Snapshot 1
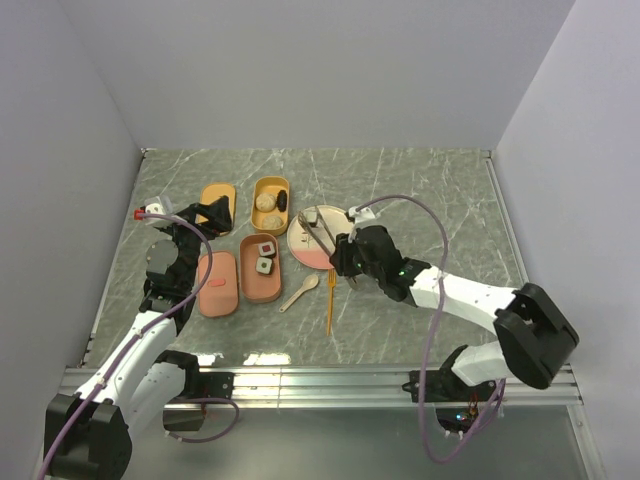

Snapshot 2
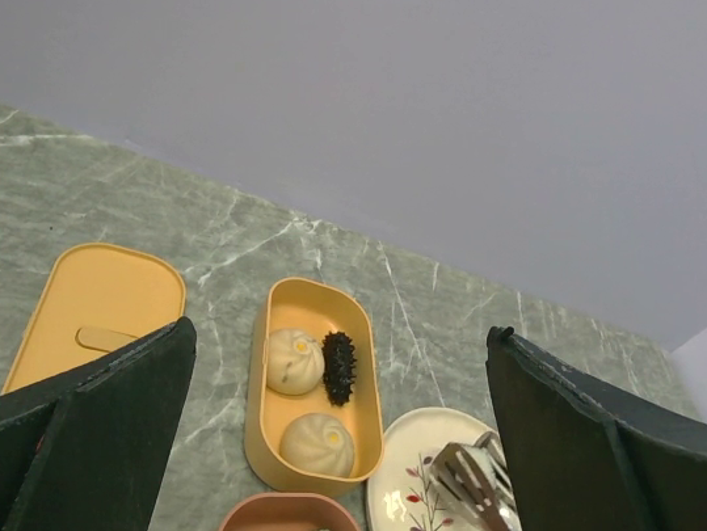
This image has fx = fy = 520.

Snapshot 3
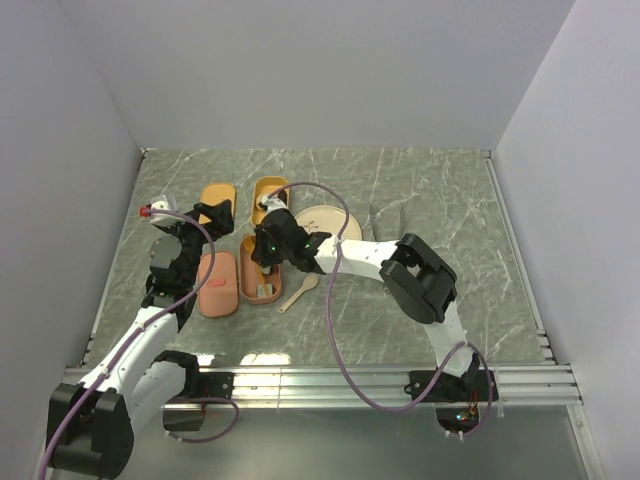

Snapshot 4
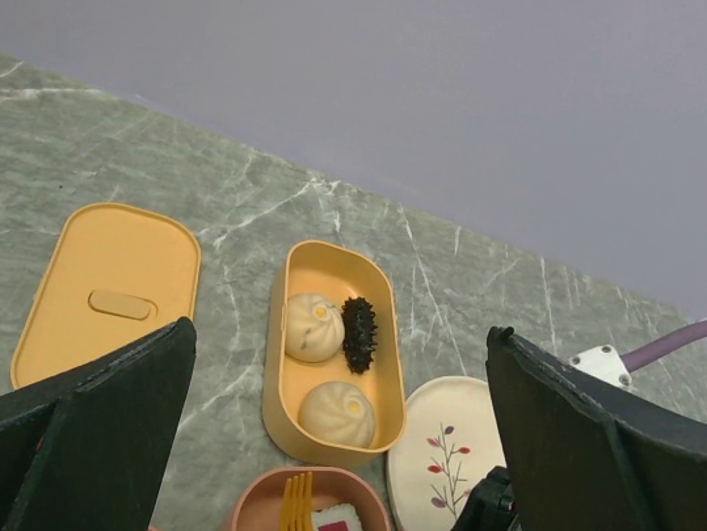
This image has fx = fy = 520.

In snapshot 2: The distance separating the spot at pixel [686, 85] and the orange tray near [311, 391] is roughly 52 centimetres.
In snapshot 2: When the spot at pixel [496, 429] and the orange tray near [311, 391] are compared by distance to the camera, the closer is the orange tray near [311, 391].
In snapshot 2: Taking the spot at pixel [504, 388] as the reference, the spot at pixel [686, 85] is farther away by 43 centimetres.
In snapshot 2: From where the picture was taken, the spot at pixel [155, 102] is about 53 centimetres away.
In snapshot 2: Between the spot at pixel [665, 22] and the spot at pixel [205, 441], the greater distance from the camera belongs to the spot at pixel [665, 22].
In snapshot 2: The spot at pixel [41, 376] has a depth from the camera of 35 centimetres.
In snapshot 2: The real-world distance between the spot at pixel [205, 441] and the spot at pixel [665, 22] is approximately 58 centimetres.
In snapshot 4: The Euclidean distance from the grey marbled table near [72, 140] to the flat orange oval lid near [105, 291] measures 17 centimetres.
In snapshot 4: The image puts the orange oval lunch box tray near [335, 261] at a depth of 48 centimetres.
